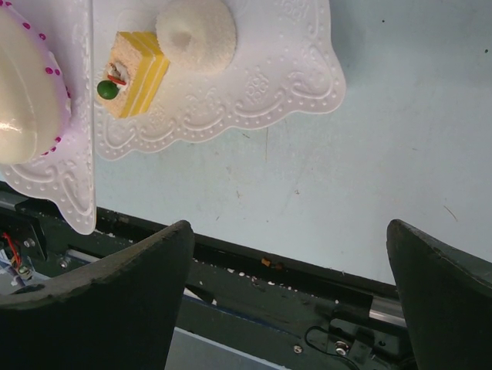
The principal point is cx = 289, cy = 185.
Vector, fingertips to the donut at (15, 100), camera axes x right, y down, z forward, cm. (-10.0, -5.0, -2.8)
